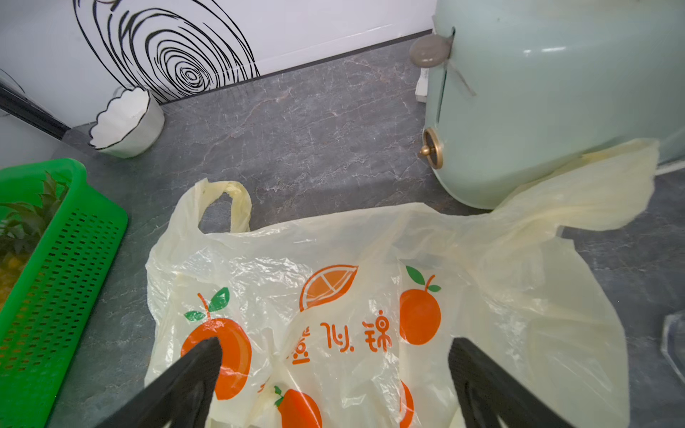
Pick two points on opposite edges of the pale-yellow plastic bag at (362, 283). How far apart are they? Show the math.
Real span ≈ 34.6 cm
Opposite edges: (148, 283), (598, 283)
Span in the image = 598 - 148 = 450 px
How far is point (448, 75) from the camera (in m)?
0.17
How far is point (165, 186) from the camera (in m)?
0.41
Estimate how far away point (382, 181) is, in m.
0.29
